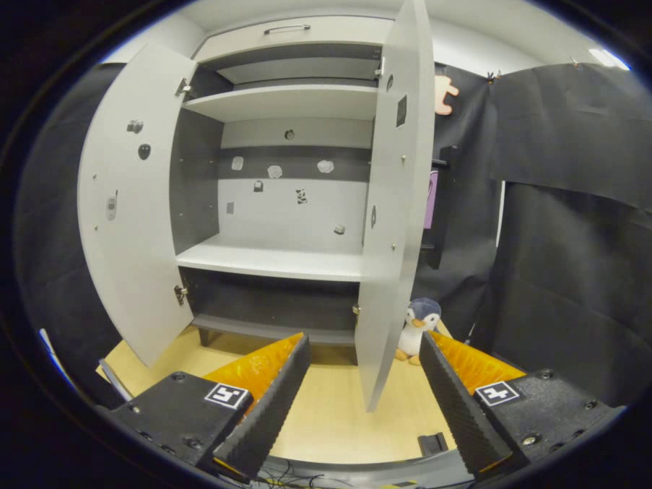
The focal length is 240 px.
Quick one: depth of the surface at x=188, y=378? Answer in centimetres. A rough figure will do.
7 cm
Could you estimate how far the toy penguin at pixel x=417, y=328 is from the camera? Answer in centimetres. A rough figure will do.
58 cm
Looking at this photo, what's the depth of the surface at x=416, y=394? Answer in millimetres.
457 mm
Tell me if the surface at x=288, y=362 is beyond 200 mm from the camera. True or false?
false
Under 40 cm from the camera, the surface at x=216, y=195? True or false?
false
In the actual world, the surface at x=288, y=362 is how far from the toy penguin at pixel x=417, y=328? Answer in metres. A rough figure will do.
0.58 m
